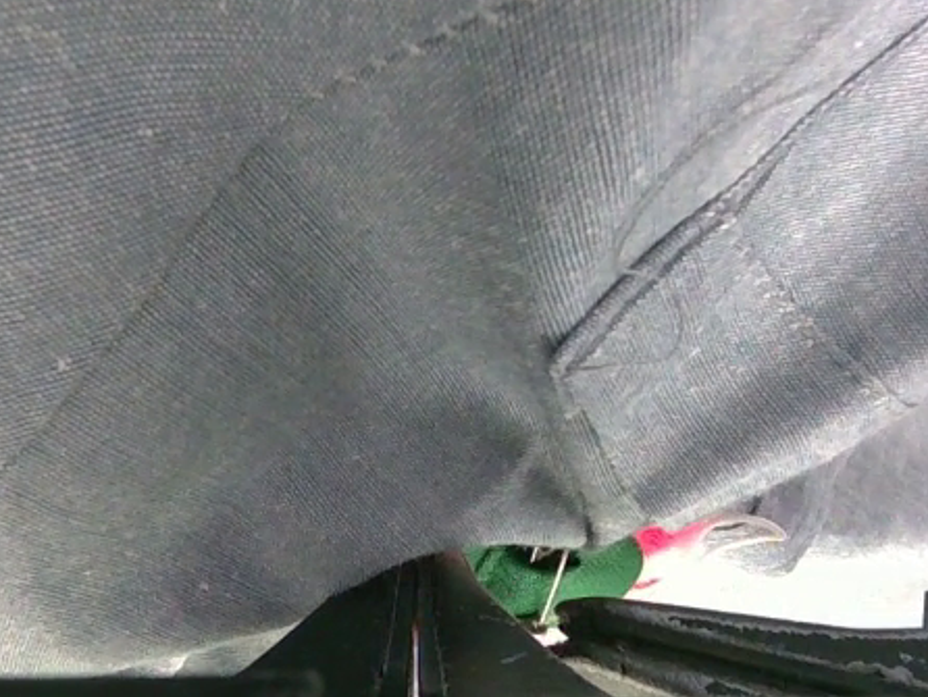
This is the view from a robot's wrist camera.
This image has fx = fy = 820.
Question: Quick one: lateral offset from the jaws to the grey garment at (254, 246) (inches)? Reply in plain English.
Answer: 0.6 in left.

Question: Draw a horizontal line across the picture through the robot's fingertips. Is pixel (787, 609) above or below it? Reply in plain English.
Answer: In the picture, pixel (787, 609) is below the robot's fingertips.

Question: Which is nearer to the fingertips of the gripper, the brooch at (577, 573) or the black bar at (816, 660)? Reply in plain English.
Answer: The brooch.

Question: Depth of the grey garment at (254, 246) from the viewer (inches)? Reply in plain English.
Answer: 3.1 in or so.

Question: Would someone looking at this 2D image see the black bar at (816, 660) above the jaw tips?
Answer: No.

